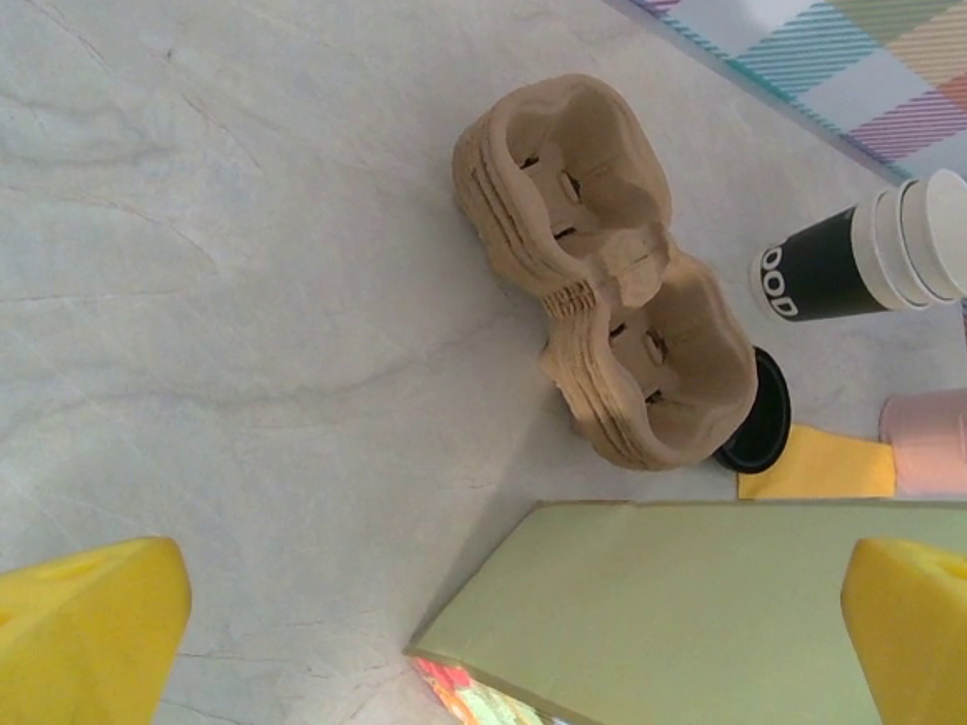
The brown pulp cup carrier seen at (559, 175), left or right of the fingertips, and how much in m? Return JSON. Use signs: + is right.
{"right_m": 0.028}

Is it a move to the right to line the TCP up with the black lid? Return JSON.
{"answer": true}

Tell me the distance between the camera and the brown pulp cup carrier. Use m. Return JSON.
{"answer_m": 0.383}

How far in front of the tool tip does the black lid sit along the gripper's pointing direction, ignoring sideways offset in m? Return JSON.
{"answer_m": 0.309}

